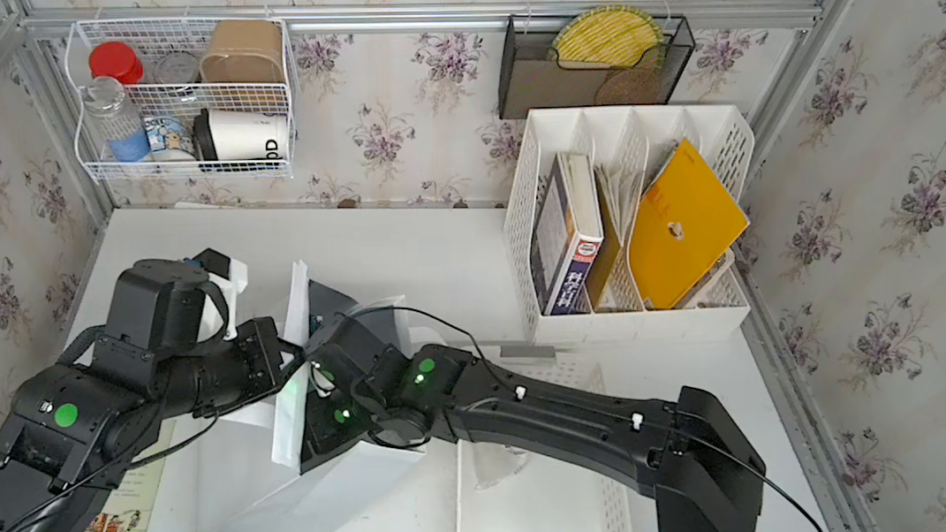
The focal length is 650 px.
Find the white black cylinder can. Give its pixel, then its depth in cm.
(216, 135), 93.0 cm
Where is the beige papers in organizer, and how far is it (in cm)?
(619, 182), 94.3 cm
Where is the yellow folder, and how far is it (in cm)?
(688, 220), 97.4 cm
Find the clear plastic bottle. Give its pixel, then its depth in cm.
(116, 130), 92.8 cm
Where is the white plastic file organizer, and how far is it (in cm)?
(624, 224), 88.7 cm
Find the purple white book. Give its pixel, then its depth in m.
(563, 251), 0.899 m
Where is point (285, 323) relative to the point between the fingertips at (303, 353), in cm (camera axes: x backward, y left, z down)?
-0.3, 1.9, -3.1
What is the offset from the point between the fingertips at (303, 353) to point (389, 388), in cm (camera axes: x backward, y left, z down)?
4.2, -8.8, 2.8
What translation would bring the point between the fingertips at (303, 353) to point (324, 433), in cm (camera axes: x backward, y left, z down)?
-4.0, -1.8, 9.3
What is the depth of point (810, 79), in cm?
102.8
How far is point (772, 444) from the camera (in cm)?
95.8
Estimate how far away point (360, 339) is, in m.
0.620
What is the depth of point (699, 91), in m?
1.093
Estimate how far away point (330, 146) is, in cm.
117.2
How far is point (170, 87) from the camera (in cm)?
93.0
